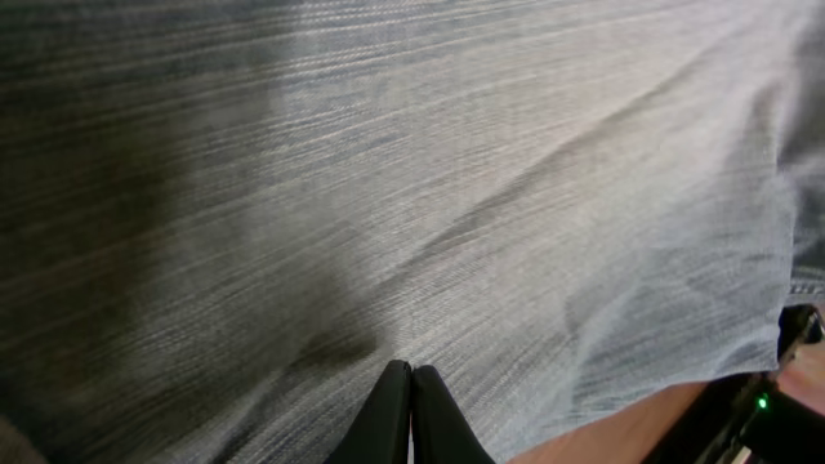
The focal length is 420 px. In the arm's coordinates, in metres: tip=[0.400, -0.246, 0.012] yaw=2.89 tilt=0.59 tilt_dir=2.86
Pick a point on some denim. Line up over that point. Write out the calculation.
Denim: pixel (386, 193)
Going straight down, the gripper lands at: (373, 338)
Gap right in the image ≈ 0.006 m
Gap up in the image ≈ 0.037 m
Image right, in the arm's axes = (cos(yaw), sin(yaw)) = (cos(2.89), sin(2.89)) = (-0.969, 0.249)
Image up, in the arm's axes = (-sin(yaw), cos(yaw)) = (-0.249, -0.969)
Move = gap right × image right + gap up × image up = 0.006 × (-0.969, 0.249) + 0.037 × (-0.249, -0.969) = (-0.015, -0.034) m
New position = tip + move = (0.400, -0.246) + (-0.015, -0.034) = (0.385, -0.280) m
Length of the move = √((-0.015)² + (-0.034)²) = 0.037 m
Lined up before moving (within 0.02 m)? 0.037 ≥ 0.02, so no
